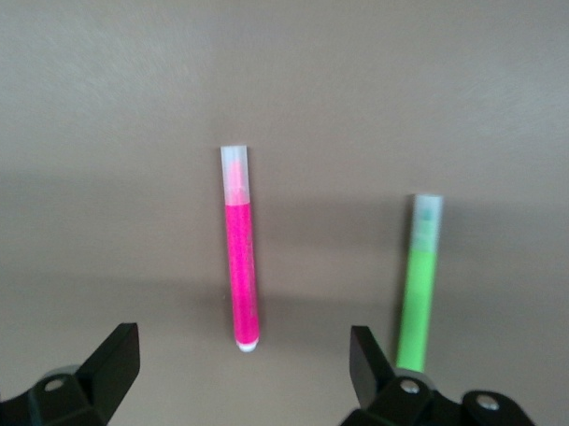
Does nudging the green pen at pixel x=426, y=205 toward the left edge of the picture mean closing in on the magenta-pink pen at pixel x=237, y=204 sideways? Yes
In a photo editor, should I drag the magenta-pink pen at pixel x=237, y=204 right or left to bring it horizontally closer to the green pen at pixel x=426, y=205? Right
